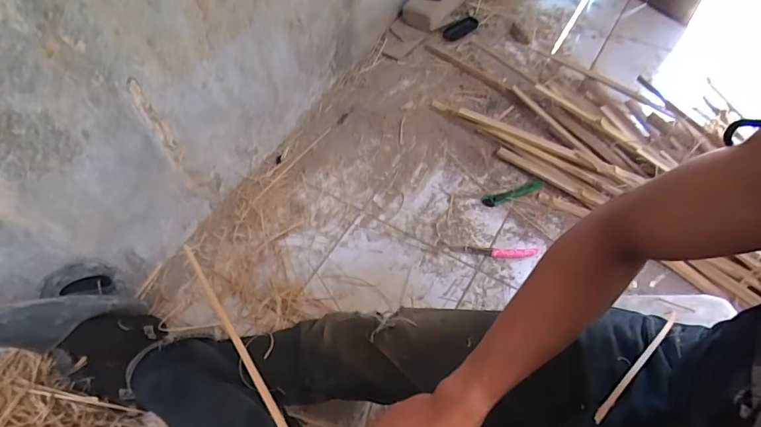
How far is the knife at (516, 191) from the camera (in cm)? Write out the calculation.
Opposite edges: (481, 203), (543, 184)
Actual size across the view: about 15.0 cm
Size in the image = sqrt((543 - 481)^2 + (203 - 184)^2) = 65 px
Focal length: about 440 px
Depth = focal length * actual size / size in the image = 440 * 15.0 / 65 = 101.5 cm
